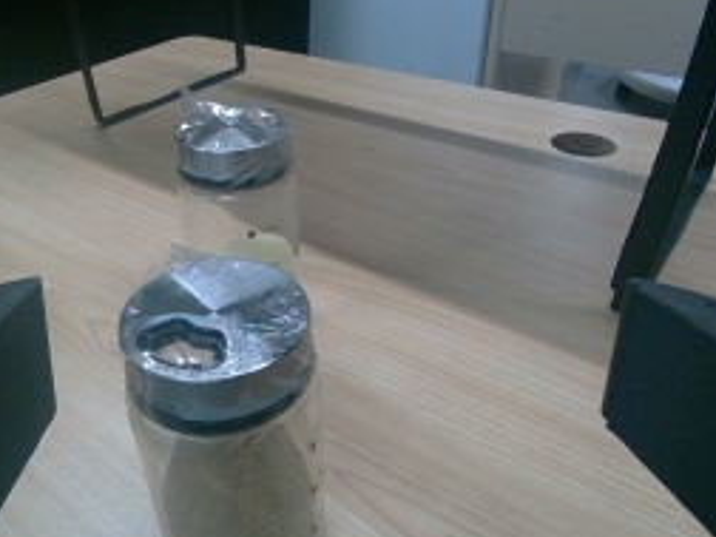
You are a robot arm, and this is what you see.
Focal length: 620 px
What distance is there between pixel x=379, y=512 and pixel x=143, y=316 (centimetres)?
13.7 centimetres

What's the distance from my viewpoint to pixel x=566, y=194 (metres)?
0.494 metres

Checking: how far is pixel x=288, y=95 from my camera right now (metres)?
0.669 metres

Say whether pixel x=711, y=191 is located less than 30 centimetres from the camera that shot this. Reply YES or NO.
NO

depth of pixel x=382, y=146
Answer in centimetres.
55.7 centimetres

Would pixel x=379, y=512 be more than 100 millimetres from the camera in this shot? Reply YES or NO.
YES

